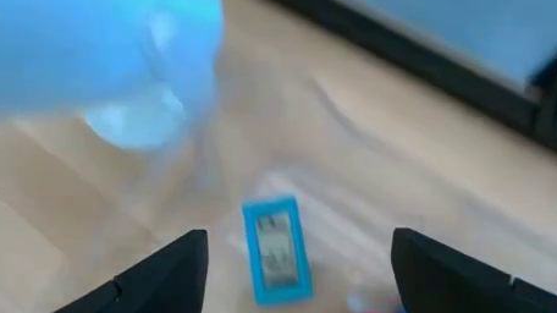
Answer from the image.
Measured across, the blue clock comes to 3.4 cm.
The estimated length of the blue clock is 6.4 cm.
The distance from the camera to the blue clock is 24.8 cm.
